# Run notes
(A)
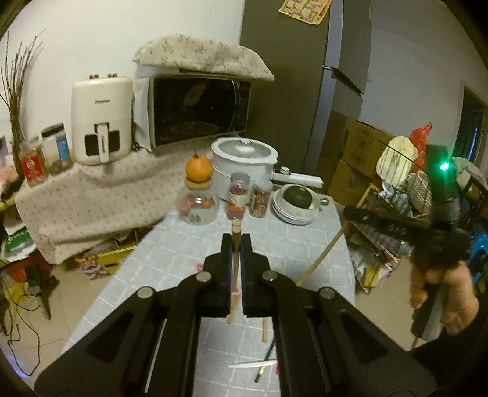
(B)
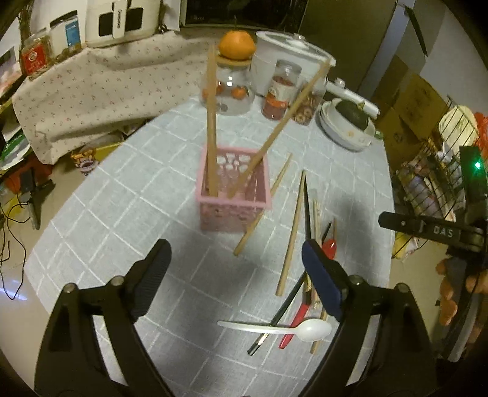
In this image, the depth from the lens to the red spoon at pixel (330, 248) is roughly 26 cm.
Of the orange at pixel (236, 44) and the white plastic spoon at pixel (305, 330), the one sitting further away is the orange.
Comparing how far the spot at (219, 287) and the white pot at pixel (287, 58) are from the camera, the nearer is the spot at (219, 287).
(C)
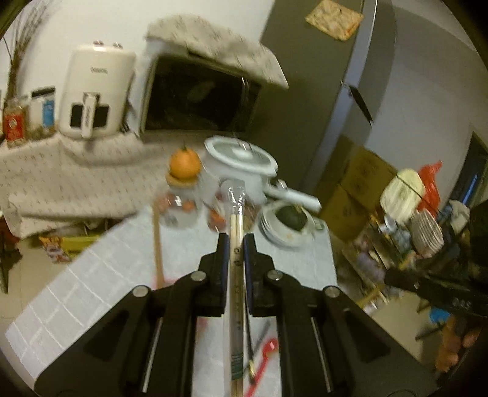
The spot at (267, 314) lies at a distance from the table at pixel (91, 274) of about 38 cm.
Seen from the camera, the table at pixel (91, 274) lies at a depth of 26 cm.
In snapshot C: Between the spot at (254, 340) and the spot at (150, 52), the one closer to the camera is the spot at (254, 340).
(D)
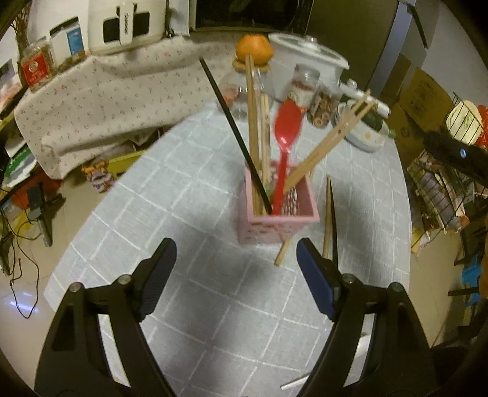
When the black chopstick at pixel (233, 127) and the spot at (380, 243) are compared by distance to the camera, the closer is the black chopstick at pixel (233, 127).
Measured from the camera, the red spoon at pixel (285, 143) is 17 cm away.
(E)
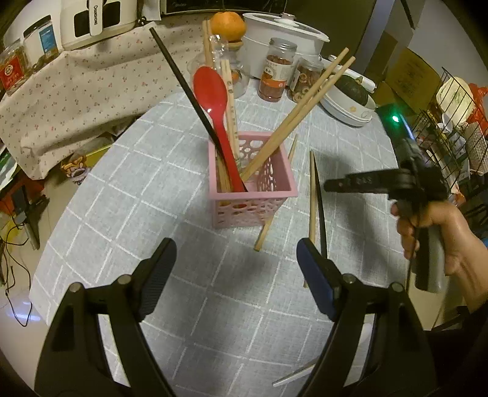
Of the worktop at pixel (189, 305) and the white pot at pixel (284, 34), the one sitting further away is the white pot.
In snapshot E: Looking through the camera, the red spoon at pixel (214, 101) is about 14 cm away.
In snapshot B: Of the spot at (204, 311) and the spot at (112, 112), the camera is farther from the spot at (112, 112).
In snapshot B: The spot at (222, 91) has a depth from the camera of 37 cm.
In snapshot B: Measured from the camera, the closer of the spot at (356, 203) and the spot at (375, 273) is the spot at (375, 273).
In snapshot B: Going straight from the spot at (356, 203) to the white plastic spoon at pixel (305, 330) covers 27 cm.
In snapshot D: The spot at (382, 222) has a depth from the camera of 30 cm.
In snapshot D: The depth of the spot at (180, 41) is 38 cm.
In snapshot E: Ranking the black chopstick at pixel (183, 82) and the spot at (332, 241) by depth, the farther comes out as the spot at (332, 241).
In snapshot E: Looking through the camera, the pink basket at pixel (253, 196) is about 15 cm away.
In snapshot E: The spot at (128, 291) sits 6 cm from the camera.
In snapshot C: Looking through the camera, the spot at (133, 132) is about 53 cm away.
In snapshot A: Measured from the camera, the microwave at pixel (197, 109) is 61 cm away.
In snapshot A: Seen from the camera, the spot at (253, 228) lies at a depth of 57 cm.
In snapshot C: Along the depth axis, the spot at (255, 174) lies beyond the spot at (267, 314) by 43 cm.
